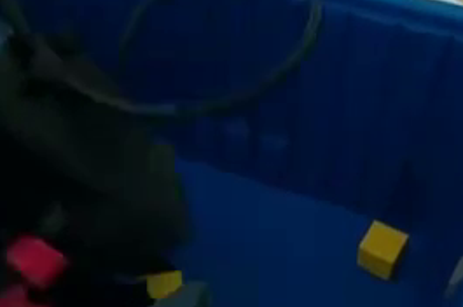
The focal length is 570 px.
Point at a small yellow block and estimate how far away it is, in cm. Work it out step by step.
Pixel: (385, 241)
Edge pixels: (371, 271), (390, 226)
Apparent size = sqrt((390 - 371)^2 + (271 - 226)^2) = 49 px
Physical size ≈ 3.9 cm
Distance from the camera = focal length * physical size / apparent size = 570 * 3.9 / 49 = 45.4 cm
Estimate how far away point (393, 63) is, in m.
0.354
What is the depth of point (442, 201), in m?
0.388
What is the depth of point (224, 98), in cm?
41.9
